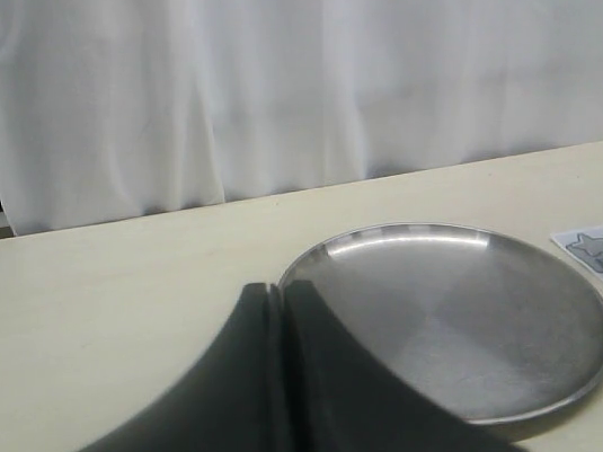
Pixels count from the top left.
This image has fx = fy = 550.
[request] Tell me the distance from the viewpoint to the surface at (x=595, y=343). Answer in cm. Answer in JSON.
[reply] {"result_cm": 41.2}
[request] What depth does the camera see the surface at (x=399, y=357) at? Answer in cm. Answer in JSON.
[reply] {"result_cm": 41.0}
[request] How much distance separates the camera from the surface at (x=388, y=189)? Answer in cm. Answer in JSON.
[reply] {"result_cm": 69.3}
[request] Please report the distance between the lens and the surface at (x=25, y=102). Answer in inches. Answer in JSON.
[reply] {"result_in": 23.1}
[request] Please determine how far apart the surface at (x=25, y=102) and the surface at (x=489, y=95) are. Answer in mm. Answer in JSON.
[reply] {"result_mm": 553}
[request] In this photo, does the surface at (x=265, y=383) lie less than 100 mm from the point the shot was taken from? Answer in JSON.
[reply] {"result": true}
